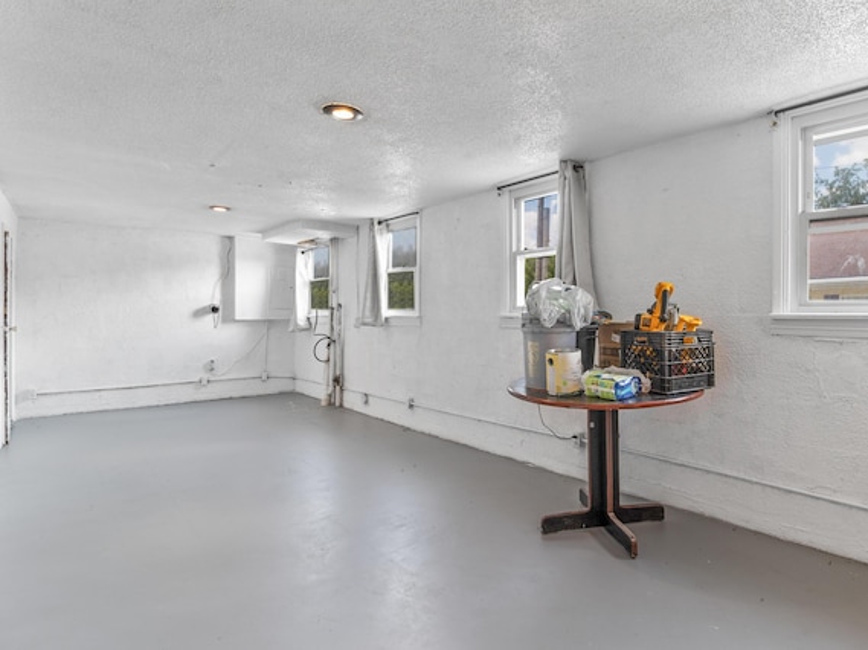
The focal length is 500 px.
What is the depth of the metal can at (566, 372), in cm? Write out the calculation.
Endpoints: (564, 349), (564, 396)
Real span ≈ 24.1 cm
Apparent span = 396 − 349 = 47 px
Distance = focal length × real span / apparent span = 500 × 24.1 / 47 = 256.4 cm
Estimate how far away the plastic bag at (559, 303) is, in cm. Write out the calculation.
Endpoints: (525, 303), (595, 304)
Real span ≈ 39.9 cm
Apparent span = √((595 − 525)² + (304 − 303)²) = 70 px
Distance = focal length × real span / apparent span = 500 × 39.9 / 70 = 285.0 cm
